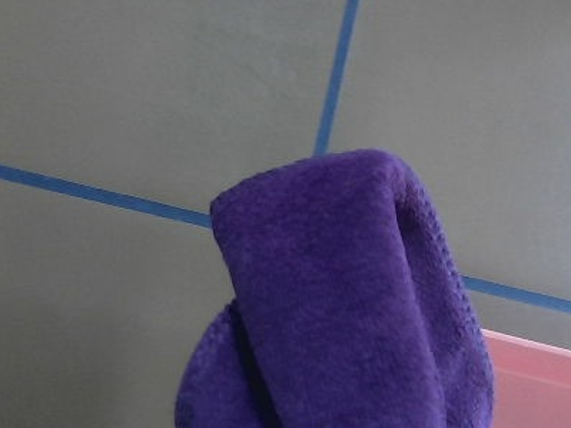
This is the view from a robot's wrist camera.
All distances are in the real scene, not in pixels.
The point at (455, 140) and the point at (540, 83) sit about 10.0 centimeters from each other.
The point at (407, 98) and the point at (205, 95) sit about 16.7 centimeters from each other.
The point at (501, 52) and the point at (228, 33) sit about 23.9 centimeters from each other.
